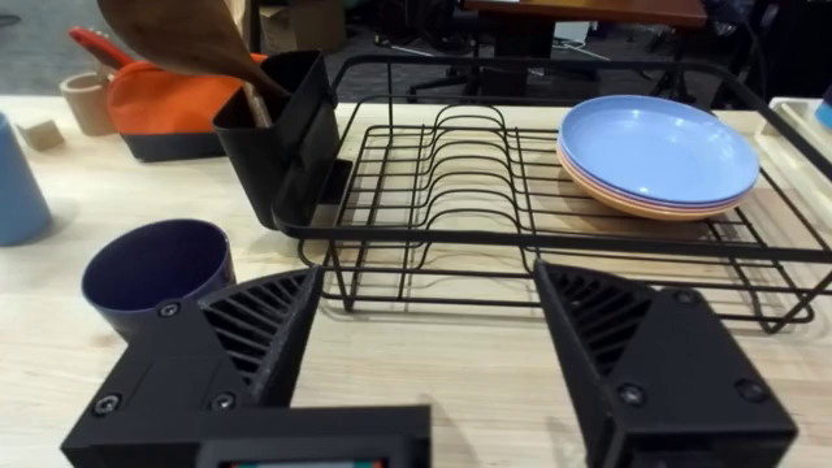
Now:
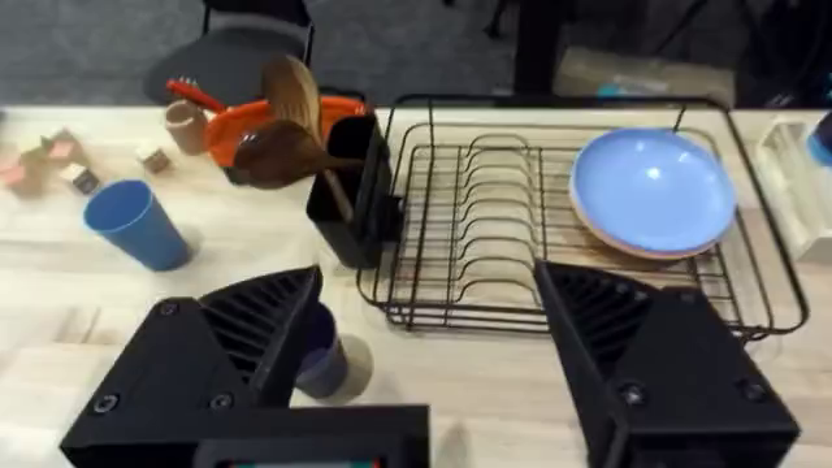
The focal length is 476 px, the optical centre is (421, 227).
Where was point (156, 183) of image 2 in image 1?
[39, 159]
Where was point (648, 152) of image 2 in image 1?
[647, 120]
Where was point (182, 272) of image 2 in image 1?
[36, 248]
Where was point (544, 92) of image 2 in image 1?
hidden
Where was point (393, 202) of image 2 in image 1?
[337, 163]
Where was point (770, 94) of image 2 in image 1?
hidden
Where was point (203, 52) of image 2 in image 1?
hidden
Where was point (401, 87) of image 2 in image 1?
hidden
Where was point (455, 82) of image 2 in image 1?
hidden
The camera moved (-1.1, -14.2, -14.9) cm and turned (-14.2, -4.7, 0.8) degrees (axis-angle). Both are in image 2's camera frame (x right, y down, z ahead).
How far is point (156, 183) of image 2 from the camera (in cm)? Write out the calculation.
Match in image 1: (39, 159)
Lens distortion: small
With the camera's turn undone = (39, 159) rotated by (14.2, 4.7, -0.8) degrees = (76, 45)
Disparity in y = 45 - 183 = -138 px
Pixels from centre = 45 - 227 = -182 px
Depth = (focal length · move down - pixels from centre · move ahead) / disparity = (476 · (-14.2) - (-182) · (-14.9)) / (-138) = (-6759.2 - 2711.8) / (-138) = -9471 / (-138) = 68.6 cm
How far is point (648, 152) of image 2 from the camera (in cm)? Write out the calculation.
Match in image 1: (647, 120)
Lens distortion: small
With the camera's turn undone = (647, 120) rotated by (14.2, 4.7, -0.8) degrees = (720, -27)
Disparity in y = -27 - 152 = -179 px
Pixels from centre = -27 - 227 = -254 px
Depth = (focal length · move down - pixels from centre · move ahead) / disparity = (476 · (-14.2) - (-254) · (-14.9)) / (-179) = (-6759.2 - 3784.6) / (-179) = -10543.8 / (-179) = 58.9 cm
